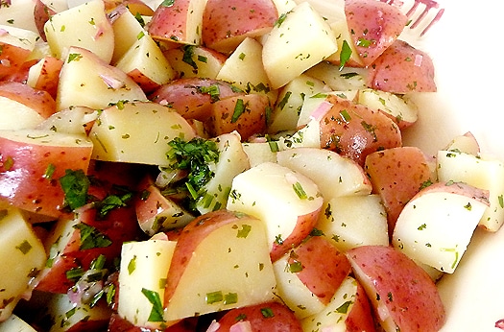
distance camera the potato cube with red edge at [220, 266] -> 266 mm
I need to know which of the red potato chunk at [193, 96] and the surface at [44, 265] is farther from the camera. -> The red potato chunk at [193, 96]
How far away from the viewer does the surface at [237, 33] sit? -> 353 mm
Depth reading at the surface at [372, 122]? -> 318 mm
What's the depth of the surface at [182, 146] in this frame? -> 296 mm
